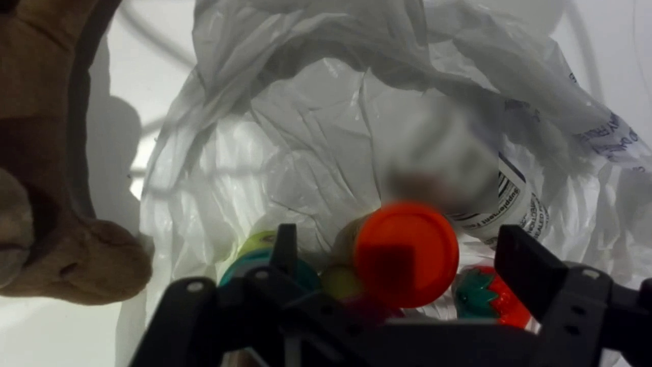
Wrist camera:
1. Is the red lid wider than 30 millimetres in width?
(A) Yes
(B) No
(A) Yes
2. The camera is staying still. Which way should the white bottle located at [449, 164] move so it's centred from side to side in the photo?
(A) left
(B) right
(A) left
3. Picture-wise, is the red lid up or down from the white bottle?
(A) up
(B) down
(B) down
